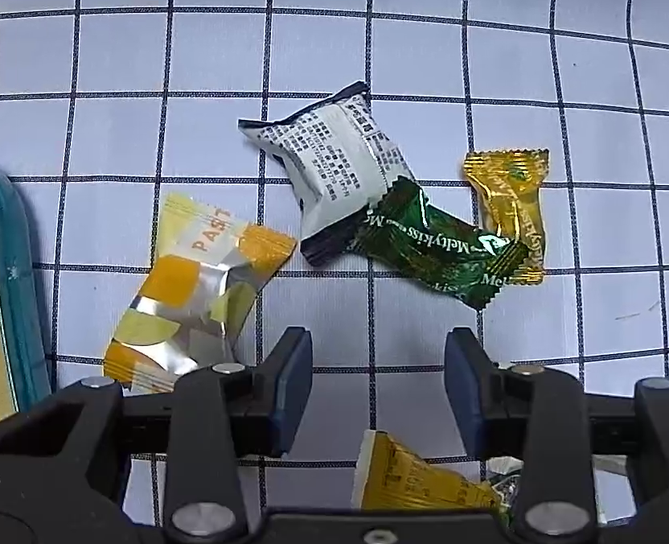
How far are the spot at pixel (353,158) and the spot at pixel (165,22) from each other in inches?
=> 4.0
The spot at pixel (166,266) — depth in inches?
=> 8.1
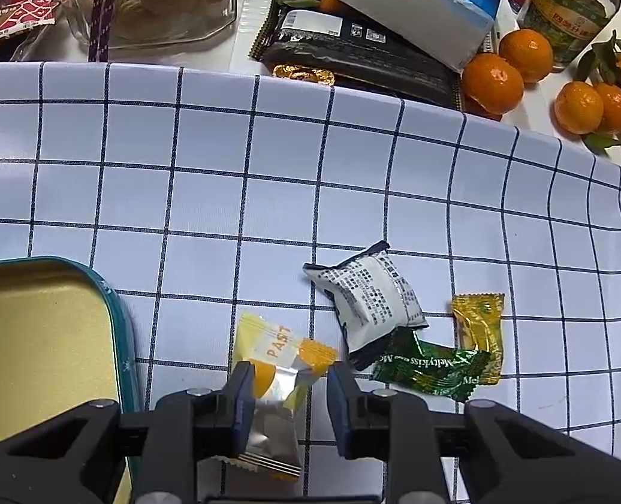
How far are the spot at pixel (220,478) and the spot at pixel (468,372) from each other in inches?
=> 5.5
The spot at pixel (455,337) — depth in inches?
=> 9.5
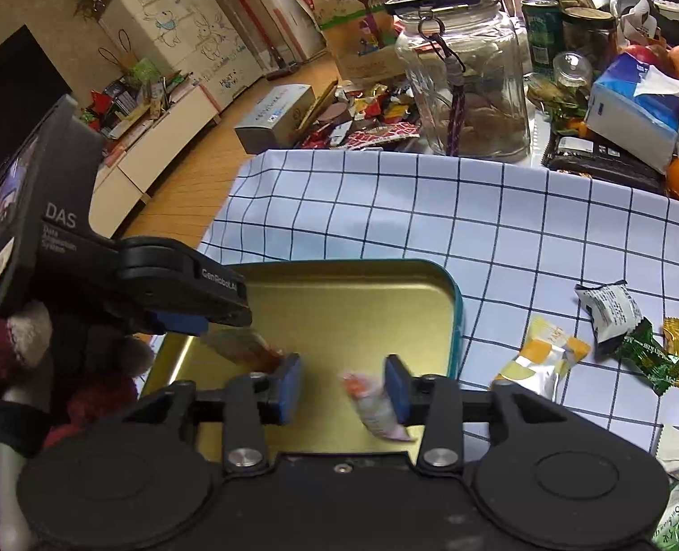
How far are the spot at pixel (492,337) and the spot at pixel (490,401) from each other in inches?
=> 6.8
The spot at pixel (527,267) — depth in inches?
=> 9.8
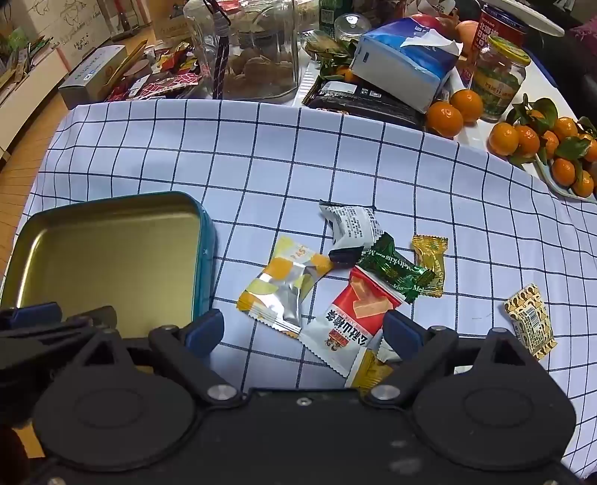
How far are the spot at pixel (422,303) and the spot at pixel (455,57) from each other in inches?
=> 12.4
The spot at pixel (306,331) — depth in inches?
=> 7.9
